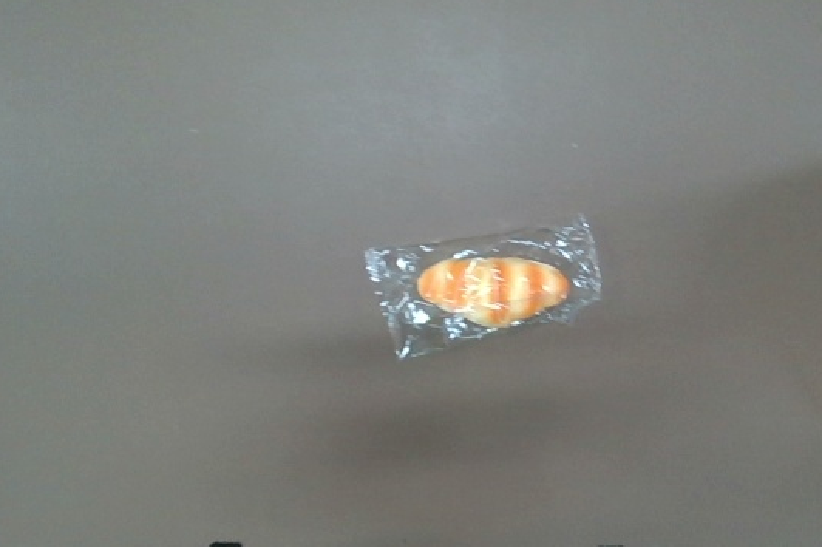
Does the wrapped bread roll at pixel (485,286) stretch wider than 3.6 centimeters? Yes.
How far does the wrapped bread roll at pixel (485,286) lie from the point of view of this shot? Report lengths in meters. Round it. That's 0.51 meters.
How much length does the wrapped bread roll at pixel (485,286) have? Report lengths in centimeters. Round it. Looks like 13 centimeters.
